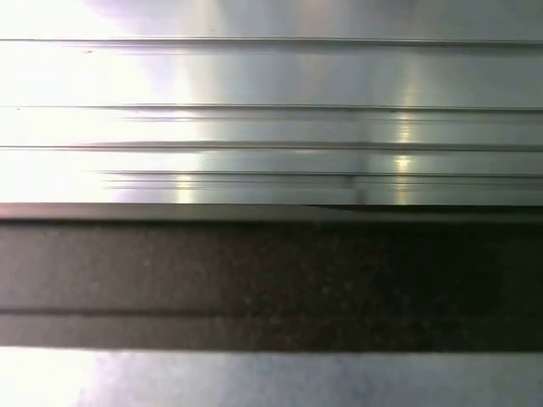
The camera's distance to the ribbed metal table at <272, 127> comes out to 21.0 cm.
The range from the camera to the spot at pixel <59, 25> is 19.7 cm.
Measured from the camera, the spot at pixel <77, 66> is 19.9 cm away.
